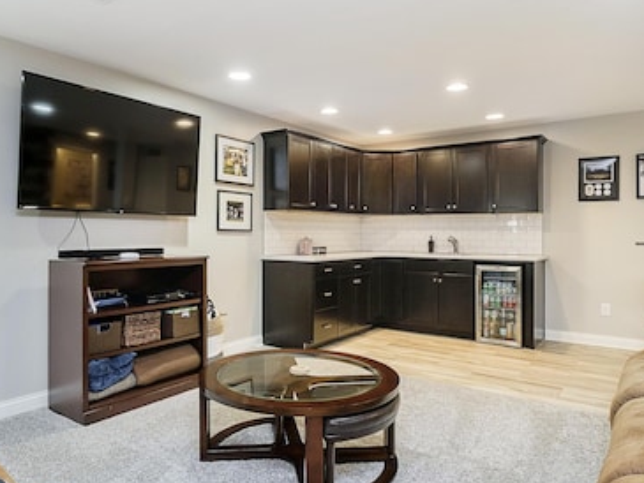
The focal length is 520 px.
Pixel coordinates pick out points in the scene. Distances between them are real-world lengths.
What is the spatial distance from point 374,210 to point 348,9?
382 centimetres

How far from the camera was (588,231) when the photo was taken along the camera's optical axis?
5614 mm

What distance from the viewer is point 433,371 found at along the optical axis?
14.6ft

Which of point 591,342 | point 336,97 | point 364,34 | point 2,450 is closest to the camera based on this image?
point 2,450

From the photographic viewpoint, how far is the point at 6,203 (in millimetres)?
3074

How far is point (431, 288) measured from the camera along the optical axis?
234 inches

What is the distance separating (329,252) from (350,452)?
378 cm

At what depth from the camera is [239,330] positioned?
16.2ft

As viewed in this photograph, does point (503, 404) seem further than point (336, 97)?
No

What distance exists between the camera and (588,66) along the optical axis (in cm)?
387

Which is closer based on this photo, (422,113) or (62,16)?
(62,16)

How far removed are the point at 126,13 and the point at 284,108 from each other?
228cm

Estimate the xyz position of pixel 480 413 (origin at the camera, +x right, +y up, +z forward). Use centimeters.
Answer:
(100, -110, 346)

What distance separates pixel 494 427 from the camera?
324 cm

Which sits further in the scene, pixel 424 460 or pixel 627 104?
pixel 627 104

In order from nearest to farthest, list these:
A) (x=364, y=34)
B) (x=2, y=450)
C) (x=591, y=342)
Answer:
(x=2, y=450) → (x=364, y=34) → (x=591, y=342)

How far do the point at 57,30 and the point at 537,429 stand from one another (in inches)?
146

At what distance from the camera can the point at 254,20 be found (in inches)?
114

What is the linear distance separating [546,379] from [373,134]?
3.36 meters

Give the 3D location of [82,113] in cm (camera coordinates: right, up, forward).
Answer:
(-160, 85, 329)

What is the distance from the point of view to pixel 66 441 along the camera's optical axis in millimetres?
2818

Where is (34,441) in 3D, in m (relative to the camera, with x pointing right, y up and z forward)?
(-1.61, -1.12, 2.80)

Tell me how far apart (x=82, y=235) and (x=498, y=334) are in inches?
164
